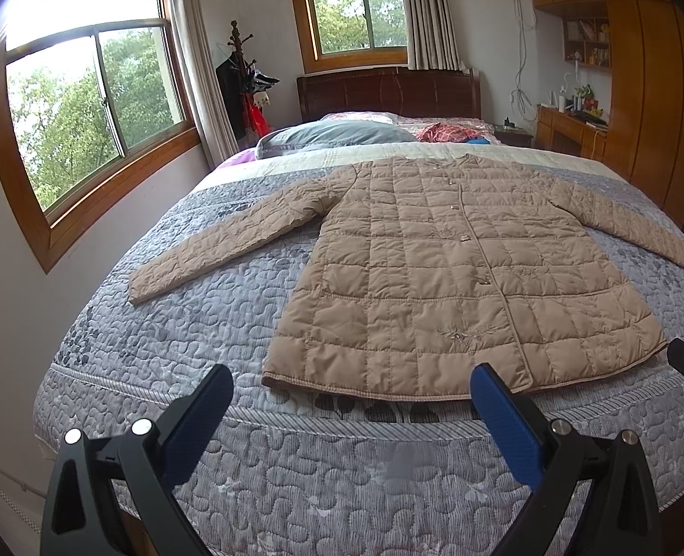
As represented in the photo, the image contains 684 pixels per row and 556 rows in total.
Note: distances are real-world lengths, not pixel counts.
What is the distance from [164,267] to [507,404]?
0.535 metres

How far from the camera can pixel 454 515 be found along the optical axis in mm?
155

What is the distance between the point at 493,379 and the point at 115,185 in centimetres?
168.7

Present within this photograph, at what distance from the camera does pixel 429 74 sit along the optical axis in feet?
7.089

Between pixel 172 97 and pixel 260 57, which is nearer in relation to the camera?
pixel 172 97

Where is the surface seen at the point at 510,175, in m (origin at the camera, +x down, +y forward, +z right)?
(-0.233, 0.534, 0.370)

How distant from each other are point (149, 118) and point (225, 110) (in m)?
0.614

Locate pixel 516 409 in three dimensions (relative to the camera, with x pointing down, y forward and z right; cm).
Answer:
(4.1, 7.2, 5.5)

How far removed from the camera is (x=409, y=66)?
6.957ft

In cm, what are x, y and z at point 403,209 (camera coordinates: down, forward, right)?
(-11.3, 46.0, 10.0)

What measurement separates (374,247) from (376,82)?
267.4cm

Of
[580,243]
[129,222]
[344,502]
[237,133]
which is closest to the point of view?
[344,502]

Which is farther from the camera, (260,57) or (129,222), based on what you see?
(260,57)

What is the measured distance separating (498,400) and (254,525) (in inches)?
8.92

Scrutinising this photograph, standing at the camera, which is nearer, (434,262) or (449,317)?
(449,317)

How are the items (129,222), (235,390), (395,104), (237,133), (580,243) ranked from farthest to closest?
1. (395,104)
2. (237,133)
3. (129,222)
4. (580,243)
5. (235,390)

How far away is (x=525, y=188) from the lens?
484 mm

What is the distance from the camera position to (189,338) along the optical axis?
33.7 cm

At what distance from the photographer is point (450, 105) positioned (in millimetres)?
2310

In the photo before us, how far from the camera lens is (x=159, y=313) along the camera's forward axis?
14.95 inches

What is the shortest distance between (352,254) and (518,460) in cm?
32.7

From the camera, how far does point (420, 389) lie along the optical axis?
231 millimetres

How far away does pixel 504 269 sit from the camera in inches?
12.60
